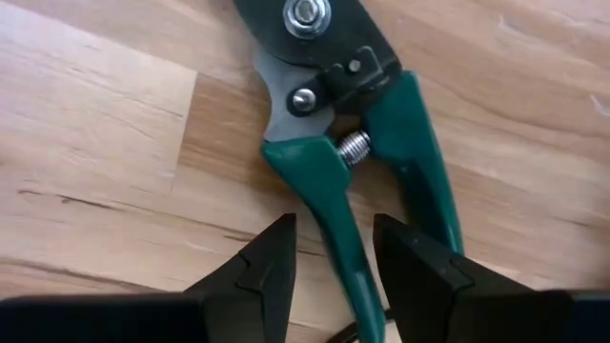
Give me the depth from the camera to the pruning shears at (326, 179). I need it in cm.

9.7 centimeters

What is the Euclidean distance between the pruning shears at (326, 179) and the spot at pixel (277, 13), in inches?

2.0 inches

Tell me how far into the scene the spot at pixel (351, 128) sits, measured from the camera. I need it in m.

0.101 meters

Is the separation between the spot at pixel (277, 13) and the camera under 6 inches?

yes

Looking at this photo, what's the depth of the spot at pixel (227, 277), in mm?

62 millimeters

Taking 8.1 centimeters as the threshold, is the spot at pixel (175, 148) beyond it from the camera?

yes

